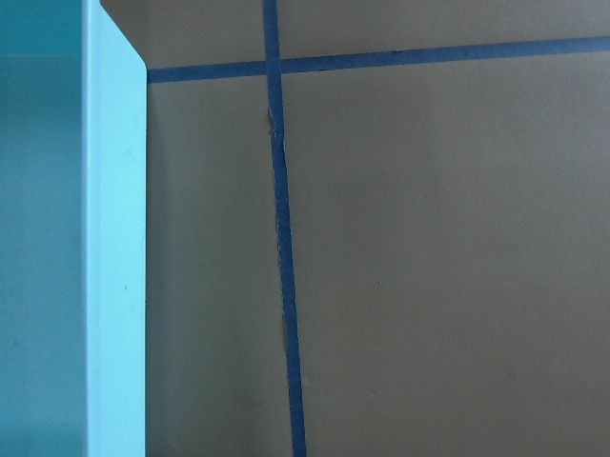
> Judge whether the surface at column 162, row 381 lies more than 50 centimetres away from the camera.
nope
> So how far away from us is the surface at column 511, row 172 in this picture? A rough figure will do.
33 centimetres
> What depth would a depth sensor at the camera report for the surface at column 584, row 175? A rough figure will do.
33 centimetres
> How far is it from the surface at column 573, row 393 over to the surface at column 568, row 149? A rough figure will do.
19 centimetres
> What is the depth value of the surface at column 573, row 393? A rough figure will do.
33 centimetres
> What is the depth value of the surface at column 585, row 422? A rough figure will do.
33 centimetres
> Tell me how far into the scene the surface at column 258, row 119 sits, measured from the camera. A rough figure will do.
32 centimetres
